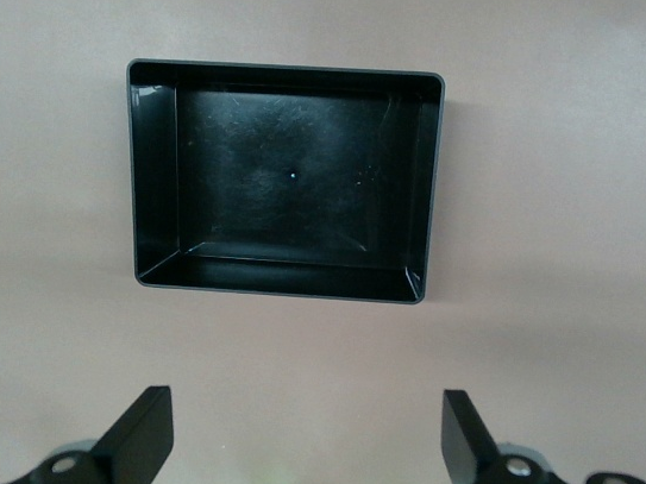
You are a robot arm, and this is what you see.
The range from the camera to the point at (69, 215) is 62 cm.
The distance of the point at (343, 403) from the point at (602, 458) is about 37 cm.
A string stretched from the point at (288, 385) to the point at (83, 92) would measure 46 cm.
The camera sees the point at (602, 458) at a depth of 62 cm.
